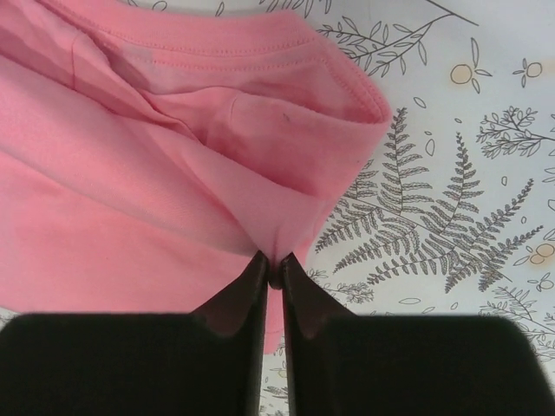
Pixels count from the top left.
**Question:** How far back from the lens is the pink t-shirt at (157, 173)?
**Answer:** 15.2 cm.

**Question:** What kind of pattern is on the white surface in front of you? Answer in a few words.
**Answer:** Ferns, leafy sprigs and small flowers

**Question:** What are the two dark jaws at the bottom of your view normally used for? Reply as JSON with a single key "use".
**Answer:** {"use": "gripping and holding objects"}

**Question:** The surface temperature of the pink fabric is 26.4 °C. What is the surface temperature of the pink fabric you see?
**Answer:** The pink fabric's surface temperature is 26.4 °C.

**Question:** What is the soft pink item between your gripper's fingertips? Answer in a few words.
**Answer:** A folded piece of clothing

